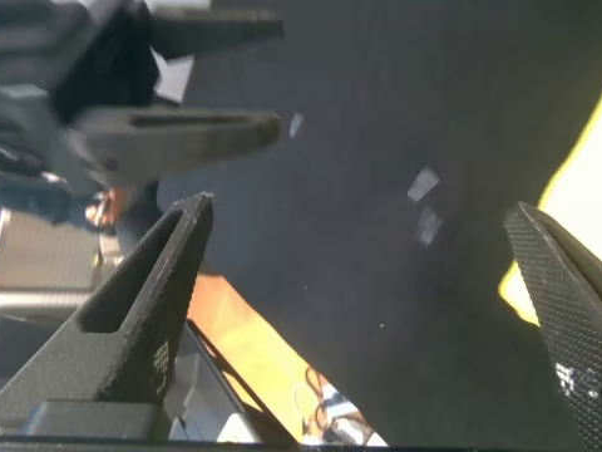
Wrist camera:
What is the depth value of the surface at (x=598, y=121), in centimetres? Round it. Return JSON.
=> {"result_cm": 19}
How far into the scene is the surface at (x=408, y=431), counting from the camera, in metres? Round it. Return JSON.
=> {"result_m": 0.33}
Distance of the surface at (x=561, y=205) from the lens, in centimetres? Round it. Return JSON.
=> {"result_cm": 19}
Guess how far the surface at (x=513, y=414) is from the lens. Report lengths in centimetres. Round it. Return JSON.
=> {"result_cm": 27}
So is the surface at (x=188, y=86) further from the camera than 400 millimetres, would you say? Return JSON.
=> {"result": true}
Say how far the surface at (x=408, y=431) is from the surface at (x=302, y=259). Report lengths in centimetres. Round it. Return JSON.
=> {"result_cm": 20}
